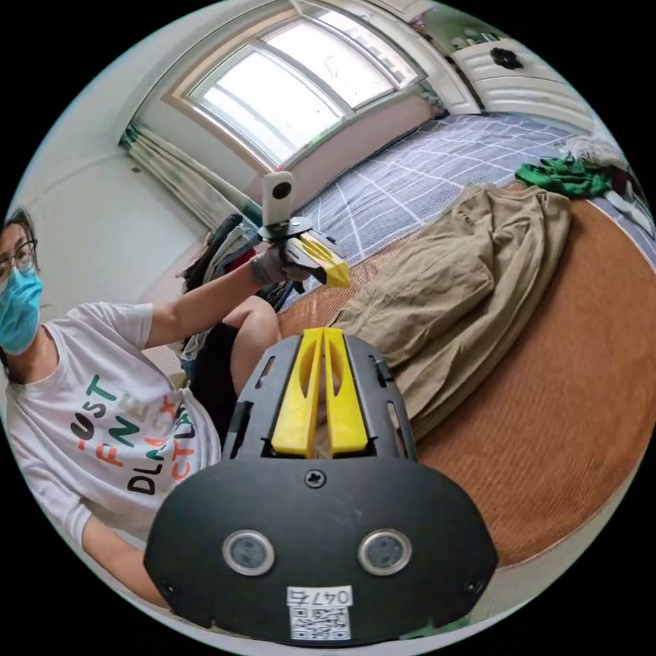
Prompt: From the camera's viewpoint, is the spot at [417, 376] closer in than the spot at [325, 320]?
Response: Yes

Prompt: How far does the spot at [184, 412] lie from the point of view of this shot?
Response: 35 cm

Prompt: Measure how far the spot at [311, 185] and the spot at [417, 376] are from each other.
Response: 218 cm

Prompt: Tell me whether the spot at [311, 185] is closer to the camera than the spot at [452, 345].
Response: No

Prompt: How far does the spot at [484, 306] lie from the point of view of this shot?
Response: 22 cm

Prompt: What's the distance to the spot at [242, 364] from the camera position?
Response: 42 cm

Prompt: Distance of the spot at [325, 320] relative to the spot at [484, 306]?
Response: 33 cm

